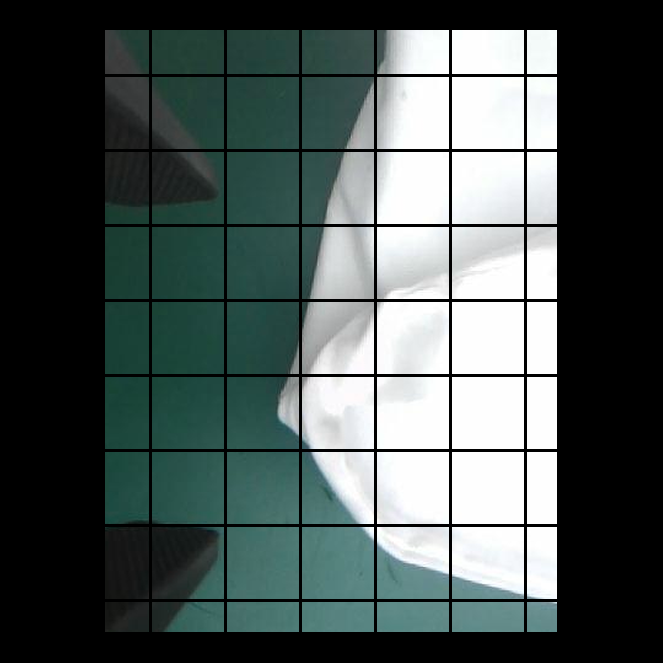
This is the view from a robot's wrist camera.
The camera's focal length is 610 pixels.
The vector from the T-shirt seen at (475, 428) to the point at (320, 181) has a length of 10 centimeters.
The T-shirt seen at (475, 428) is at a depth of 19 centimeters.
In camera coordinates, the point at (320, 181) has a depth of 21 centimeters.
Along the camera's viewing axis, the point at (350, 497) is 19 centimeters out.
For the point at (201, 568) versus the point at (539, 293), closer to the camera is the point at (201, 568).
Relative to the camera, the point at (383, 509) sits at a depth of 20 centimeters.
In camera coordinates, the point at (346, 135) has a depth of 21 centimeters.
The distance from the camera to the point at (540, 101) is 19 centimeters.
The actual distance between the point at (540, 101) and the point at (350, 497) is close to 14 centimeters.
